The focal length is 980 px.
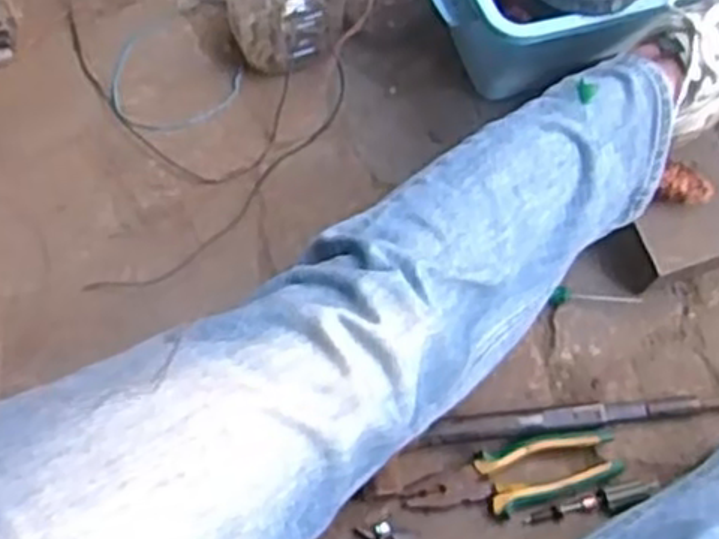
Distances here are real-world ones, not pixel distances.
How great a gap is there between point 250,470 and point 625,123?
16.79 inches

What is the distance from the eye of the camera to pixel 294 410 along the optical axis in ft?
1.831

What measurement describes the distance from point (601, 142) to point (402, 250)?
207 mm

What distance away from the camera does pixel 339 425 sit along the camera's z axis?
1.862 feet

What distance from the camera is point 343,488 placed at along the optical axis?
0.588 metres

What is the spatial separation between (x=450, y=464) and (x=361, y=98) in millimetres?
376

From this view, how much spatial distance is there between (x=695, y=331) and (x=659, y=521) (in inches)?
9.37

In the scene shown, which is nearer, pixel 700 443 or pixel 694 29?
pixel 694 29

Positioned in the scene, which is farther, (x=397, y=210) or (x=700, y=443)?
(x=700, y=443)

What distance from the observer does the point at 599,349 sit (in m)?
0.898

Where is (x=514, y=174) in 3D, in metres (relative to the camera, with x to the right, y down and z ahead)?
(0.114, -0.070, 0.722)

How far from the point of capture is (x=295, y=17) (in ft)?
3.119

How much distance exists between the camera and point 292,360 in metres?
0.576

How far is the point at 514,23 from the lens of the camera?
2.837 ft

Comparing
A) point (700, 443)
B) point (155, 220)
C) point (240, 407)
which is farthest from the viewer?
point (155, 220)

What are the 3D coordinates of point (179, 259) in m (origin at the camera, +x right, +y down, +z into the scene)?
(-0.172, -0.009, 0.935)

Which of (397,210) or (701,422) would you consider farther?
(701,422)

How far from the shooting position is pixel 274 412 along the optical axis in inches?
21.49

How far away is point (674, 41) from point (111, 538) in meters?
0.578

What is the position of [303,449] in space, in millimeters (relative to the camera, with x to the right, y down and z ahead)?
(-32, 103, 561)

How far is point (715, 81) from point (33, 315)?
629 millimetres

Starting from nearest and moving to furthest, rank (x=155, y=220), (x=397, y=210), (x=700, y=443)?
(x=397, y=210), (x=700, y=443), (x=155, y=220)

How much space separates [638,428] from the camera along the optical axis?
34.36 inches
